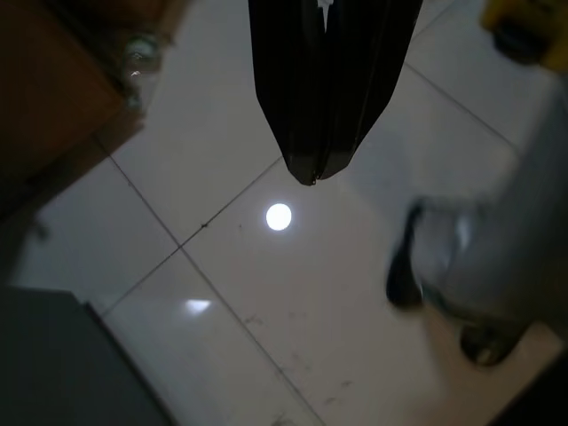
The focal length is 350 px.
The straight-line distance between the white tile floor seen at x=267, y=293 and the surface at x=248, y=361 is 12.1 centimetres.
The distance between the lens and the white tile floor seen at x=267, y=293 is 62.9 centimetres.
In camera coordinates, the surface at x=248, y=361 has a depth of 60.8 centimetres.
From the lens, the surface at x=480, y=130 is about 64.4 centimetres away.
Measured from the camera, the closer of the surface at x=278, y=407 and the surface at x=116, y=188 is the surface at x=278, y=407.
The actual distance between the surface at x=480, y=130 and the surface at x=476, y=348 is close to 38.4 centimetres.
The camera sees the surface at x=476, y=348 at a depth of 56.8 centimetres.
